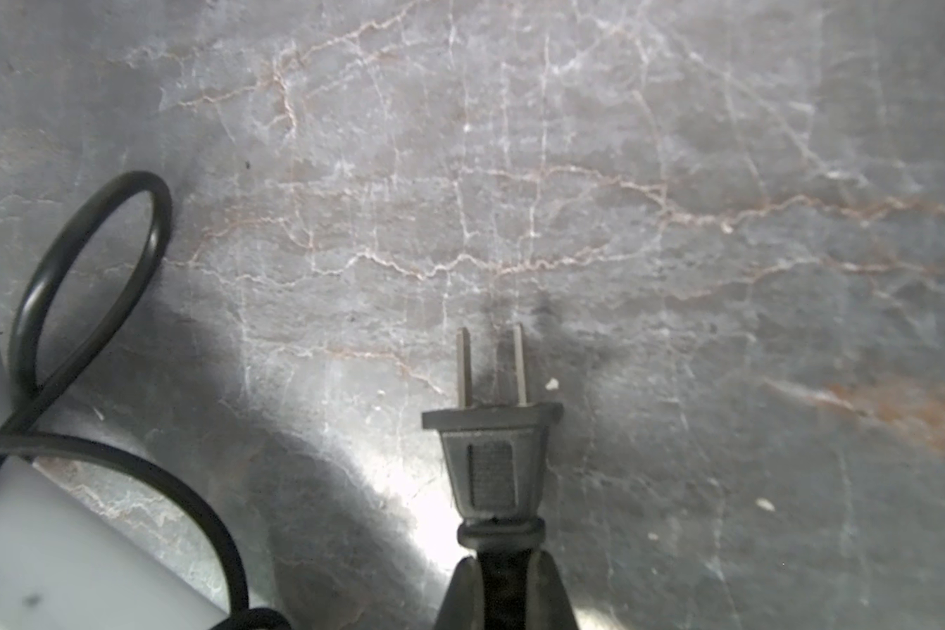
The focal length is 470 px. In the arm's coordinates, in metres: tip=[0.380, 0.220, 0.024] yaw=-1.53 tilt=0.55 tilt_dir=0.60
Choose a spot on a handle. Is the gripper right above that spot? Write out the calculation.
Handle: at (60, 590)
Spot straight below the gripper: (506, 577)
Error right in the picture ≈ -0.090 m
Error up in the picture ≈ -0.005 m
Picture right, in the arm's axes = (cos(yaw), sin(yaw)) = (cos(-1.53), sin(-1.53)) = (0.041, -0.999)
Picture up, in the arm's axes = (-sin(yaw), cos(yaw)) = (0.999, 0.041)
Move = error right * picture right + error up * picture up = -0.090 * (0.041, -0.999) + (-0.005) * (0.999, 0.041) = (-0.009, 0.090) m
New position = tip + move = (0.380, 0.220) + (-0.009, 0.090) = (0.371, 0.310) m
Distance to move = sqrt((-0.009)^2 + 0.090^2) = 0.090 m
Lined up (within 0.02 m)? 0.090 >= 0.02, so no
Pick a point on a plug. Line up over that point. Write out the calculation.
Plug: at (493, 458)
Spot straight below the gripper: (506, 577)
Error right in the picture ≈ -0.002 m
Error up in the picture ≈ 0.024 m
Picture right, in the arm's axes = (cos(yaw), sin(yaw)) = (cos(-1.53), sin(-1.53)) = (0.041, -0.999)
Picture up, in the arm's axes = (-sin(yaw), cos(yaw)) = (0.999, 0.041)
Move = error right * picture right + error up * picture up = -0.002 * (0.041, -0.999) + 0.024 * (0.999, 0.041) = (0.024, 0.003) m
New position = tip + move = (0.380, 0.220) + (0.024, 0.003) = (0.404, 0.223) m
Distance to move = sqrt(0.024^2 + 0.003^2) = 0.024 m
Lined up already (within 0.02 m)? 0.024 >= 0.02, so no
